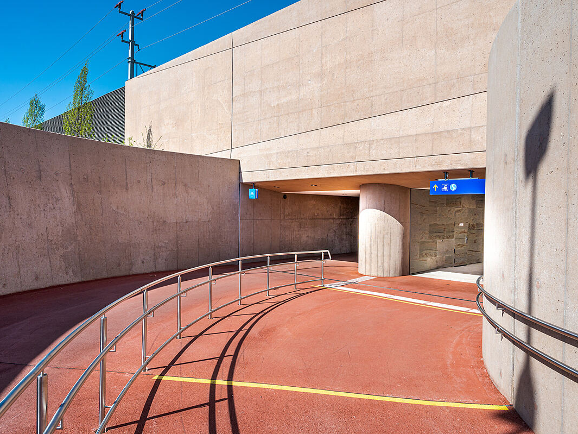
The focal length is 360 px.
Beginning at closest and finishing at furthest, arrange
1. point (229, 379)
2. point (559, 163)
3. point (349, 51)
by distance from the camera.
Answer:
1. point (559, 163)
2. point (229, 379)
3. point (349, 51)

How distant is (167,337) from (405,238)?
9052mm

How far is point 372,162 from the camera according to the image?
10.9 meters

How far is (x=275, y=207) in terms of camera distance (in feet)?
55.9

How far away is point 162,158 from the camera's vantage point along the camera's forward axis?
1257cm

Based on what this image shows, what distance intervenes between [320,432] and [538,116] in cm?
344

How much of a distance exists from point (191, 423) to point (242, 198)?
12.4 meters

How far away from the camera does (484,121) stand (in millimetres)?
9029

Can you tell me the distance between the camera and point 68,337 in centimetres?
226

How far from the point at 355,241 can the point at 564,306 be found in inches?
735

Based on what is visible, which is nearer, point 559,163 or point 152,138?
point 559,163

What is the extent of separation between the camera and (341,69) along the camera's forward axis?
1201 cm

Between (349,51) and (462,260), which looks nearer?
(349,51)

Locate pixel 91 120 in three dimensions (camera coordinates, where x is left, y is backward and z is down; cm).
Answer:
(1403, -2529, -688)

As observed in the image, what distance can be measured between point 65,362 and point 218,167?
34.2 ft

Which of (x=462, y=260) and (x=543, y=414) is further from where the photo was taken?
(x=462, y=260)

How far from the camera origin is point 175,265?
1320 cm

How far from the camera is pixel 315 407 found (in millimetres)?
3726

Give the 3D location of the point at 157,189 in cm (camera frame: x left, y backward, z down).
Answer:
(461, -1248, -95)

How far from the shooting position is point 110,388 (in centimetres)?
392

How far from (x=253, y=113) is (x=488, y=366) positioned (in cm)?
1242

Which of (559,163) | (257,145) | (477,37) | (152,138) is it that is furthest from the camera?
(152,138)

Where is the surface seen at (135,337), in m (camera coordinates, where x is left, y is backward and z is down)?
(2.45, -5.68, 1.91)
